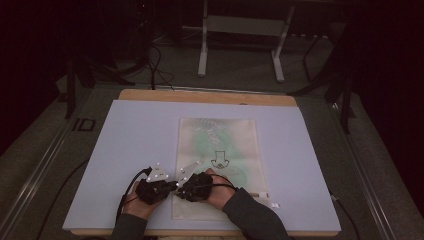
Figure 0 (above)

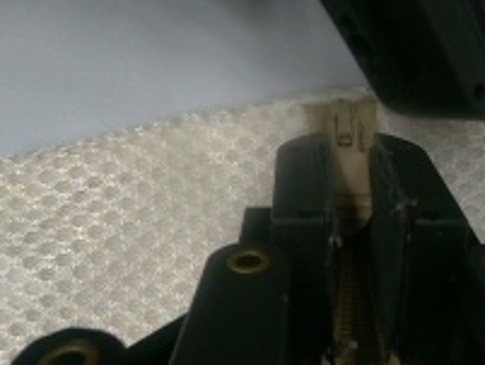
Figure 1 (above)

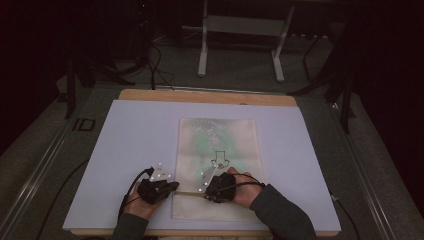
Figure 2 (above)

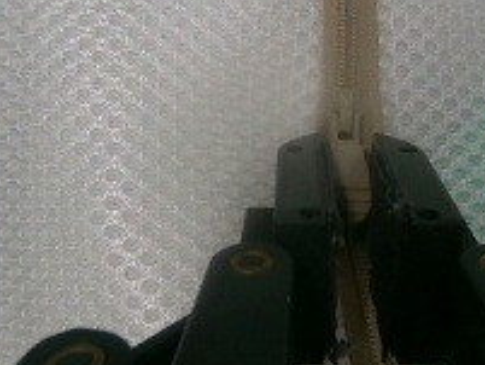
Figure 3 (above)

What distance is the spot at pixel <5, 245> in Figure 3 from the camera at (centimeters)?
That's 12.1 cm.
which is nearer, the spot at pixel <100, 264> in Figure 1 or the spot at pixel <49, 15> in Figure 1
The spot at pixel <100, 264> in Figure 1 sits closer.
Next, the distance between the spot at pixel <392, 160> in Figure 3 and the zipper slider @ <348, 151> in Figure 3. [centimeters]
Estimated: 1.3 cm.
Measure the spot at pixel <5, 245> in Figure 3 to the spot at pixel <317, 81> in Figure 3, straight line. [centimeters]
~7.7 cm
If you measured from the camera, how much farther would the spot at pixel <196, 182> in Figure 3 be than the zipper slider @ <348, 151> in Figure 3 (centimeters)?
The spot at pixel <196, 182> in Figure 3 is 2.1 cm farther back.
